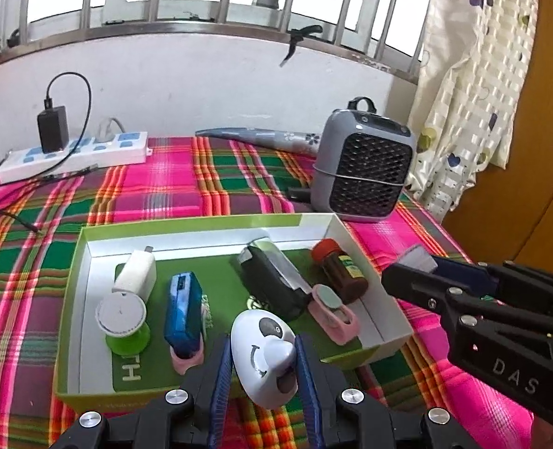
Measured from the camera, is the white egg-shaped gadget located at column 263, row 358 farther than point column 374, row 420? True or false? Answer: True
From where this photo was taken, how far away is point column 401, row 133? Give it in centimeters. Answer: That's 29.2 centimeters.
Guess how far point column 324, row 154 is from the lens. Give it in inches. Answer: About 12.0 inches.
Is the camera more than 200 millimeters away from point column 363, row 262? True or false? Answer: True
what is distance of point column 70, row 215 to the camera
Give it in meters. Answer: It's 0.259 meters away.
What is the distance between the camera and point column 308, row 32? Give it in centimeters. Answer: I'd estimate 54.7 centimeters.
